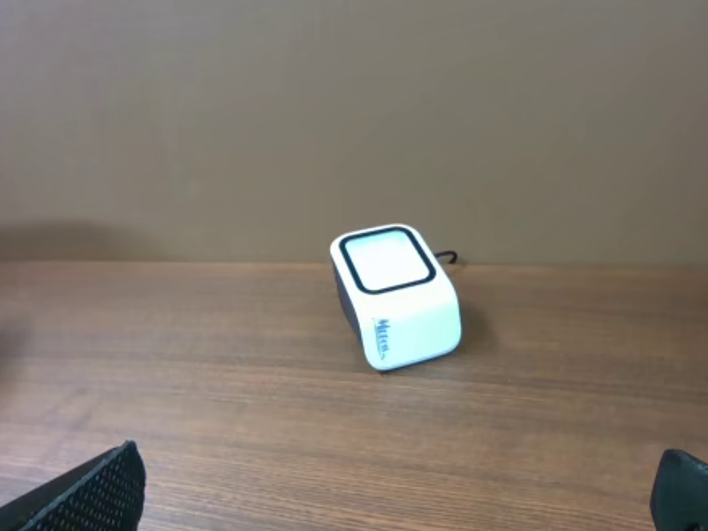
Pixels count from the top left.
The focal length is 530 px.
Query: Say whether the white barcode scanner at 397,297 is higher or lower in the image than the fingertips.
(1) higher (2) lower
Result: 1
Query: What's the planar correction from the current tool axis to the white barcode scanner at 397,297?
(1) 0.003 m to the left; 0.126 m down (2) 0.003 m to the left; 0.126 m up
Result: 1
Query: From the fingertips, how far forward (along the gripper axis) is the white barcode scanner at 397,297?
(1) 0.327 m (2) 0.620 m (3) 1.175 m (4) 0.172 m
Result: 1
